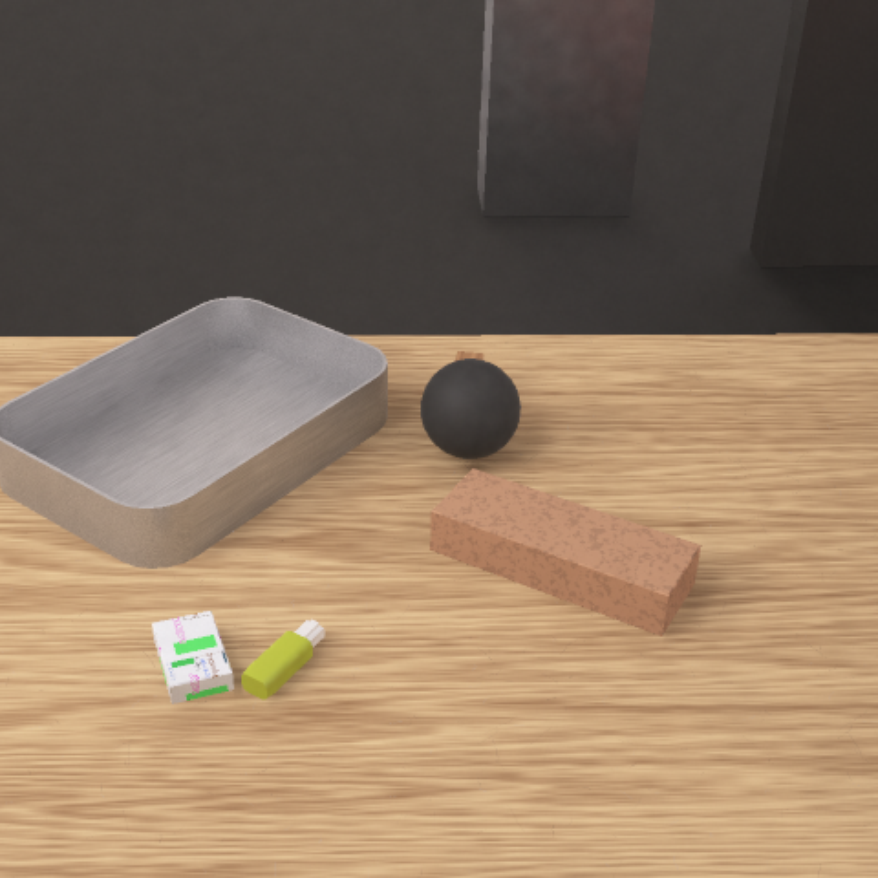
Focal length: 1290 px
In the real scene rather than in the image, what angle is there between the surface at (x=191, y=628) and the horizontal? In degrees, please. 0
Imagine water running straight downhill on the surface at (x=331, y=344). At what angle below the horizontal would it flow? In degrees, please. 90
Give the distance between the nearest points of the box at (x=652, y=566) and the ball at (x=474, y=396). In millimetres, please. 31
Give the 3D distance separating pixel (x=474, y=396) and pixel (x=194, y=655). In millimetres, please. 253
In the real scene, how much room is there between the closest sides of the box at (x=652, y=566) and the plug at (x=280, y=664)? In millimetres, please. 101
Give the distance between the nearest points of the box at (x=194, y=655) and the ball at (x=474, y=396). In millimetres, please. 203
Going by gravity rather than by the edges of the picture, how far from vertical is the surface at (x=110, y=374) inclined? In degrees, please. 0
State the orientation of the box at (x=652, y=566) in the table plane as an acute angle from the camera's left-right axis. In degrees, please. 29
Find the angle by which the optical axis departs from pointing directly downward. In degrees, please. 57
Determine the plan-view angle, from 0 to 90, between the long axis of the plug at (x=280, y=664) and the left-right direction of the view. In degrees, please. 58
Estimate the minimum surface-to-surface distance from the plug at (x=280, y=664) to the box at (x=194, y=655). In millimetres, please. 4
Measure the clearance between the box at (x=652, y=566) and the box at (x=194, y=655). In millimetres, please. 142
